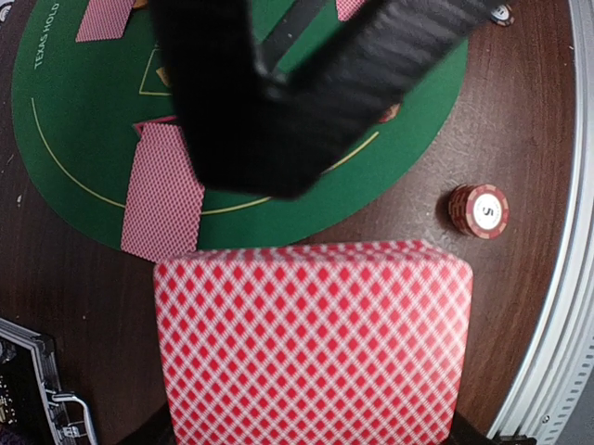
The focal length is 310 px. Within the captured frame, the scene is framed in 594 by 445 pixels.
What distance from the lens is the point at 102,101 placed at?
21.9cm

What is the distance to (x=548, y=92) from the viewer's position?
22.2cm

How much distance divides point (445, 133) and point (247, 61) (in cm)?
23.8

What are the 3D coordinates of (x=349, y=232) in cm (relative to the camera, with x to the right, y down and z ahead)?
(3.3, 0.0, 22.8)

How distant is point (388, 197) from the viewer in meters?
0.227

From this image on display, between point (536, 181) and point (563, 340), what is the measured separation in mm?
168

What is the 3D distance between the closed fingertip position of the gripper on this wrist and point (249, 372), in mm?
46

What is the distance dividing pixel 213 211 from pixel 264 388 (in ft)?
0.604

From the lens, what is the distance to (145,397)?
0.235 m

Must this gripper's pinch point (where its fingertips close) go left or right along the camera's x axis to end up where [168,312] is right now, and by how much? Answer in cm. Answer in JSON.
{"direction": "left", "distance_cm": 2.8}

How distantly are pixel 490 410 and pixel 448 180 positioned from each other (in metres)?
0.229

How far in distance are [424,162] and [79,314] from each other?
1.079 ft

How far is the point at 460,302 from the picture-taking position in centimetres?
5.5

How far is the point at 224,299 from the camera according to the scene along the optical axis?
0.056m

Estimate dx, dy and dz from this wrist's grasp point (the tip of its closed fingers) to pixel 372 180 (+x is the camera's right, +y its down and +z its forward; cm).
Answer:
(4.9, -9.1, 13.1)

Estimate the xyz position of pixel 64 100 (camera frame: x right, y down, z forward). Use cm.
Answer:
(-22.9, -12.5, 21.8)

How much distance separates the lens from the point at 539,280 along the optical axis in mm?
231

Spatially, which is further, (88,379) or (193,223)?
(88,379)

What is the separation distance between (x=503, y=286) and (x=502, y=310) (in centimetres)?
2.1

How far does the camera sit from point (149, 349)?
23.3 cm

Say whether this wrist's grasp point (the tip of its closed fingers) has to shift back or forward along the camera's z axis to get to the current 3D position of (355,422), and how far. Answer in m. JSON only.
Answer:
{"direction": "back", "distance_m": 0.037}

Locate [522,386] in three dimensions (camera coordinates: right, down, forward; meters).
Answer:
(0.220, 0.156, 0.236)

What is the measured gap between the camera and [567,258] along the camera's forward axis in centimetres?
22.9
